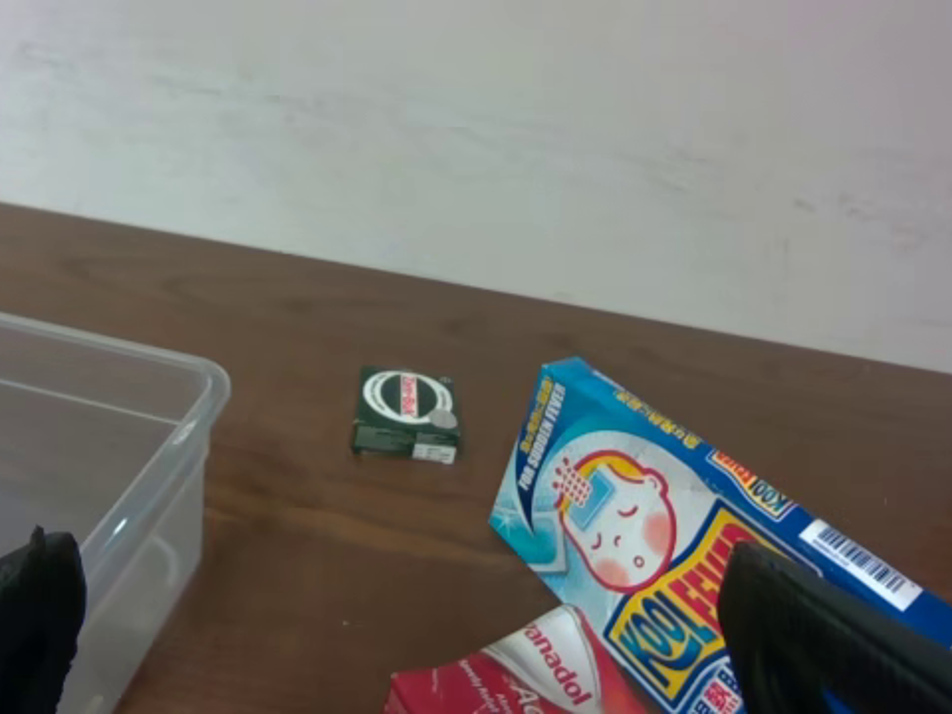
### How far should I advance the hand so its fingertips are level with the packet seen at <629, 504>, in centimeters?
14.9 centimeters

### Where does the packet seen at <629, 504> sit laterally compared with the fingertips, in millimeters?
95 millimeters to the right

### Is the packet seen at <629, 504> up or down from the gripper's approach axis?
down

